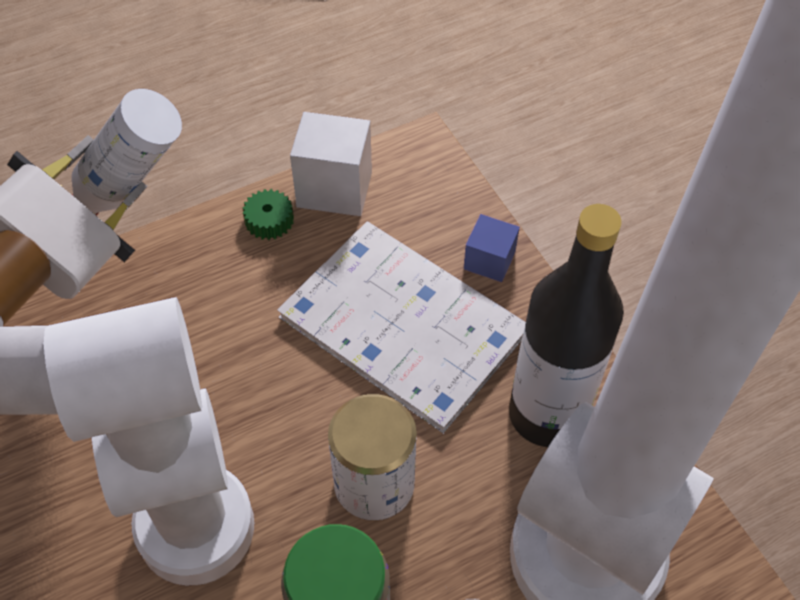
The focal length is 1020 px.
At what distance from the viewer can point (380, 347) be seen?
1002mm

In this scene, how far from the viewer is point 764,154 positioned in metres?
0.479

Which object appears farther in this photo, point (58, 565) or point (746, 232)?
point (58, 565)

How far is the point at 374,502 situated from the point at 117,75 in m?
1.634

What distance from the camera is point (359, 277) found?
3.436 ft

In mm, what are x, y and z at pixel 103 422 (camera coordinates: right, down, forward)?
(-191, 79, 654)

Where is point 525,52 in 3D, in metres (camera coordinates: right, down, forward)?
(0.282, -0.556, 2.286)

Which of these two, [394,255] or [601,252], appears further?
[394,255]

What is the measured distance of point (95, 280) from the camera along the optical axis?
1.062m

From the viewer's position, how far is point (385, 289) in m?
1.039

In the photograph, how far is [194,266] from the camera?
1.072m

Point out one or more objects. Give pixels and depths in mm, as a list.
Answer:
- box (332, 163): 1042 mm
- block (491, 247): 1033 mm

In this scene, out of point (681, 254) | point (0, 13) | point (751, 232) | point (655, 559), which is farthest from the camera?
point (0, 13)

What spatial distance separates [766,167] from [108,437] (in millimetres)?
478

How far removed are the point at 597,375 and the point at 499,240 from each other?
0.227m

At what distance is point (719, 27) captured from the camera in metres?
2.333

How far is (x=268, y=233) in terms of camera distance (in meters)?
1.080

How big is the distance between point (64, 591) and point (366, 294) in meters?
0.395
